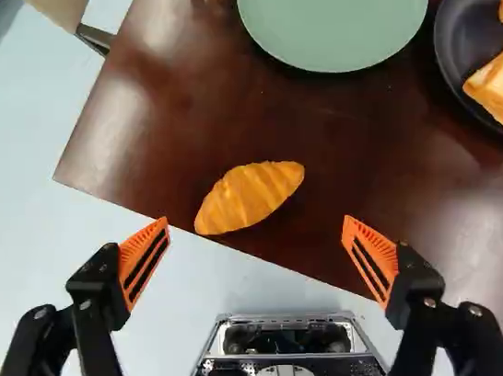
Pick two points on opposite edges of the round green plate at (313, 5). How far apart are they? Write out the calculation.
Physical size ≈ 25.3 cm
Edges: (237, 5), (426, 5)
Size in pixels = 426 − 237 = 189 px
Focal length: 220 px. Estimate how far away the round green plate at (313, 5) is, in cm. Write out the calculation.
Depth = focal length × physical size ÷ size in pixels = 220 × 25.3 ÷ 189 = 29.4 cm
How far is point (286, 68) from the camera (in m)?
0.306
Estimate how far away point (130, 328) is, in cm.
95.9
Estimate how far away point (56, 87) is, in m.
1.139
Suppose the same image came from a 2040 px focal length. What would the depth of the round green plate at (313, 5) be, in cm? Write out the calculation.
Depth = focal length × physical size ÷ size in pixels = 2040 × 25.3 ÷ 189 = 273.1 cm
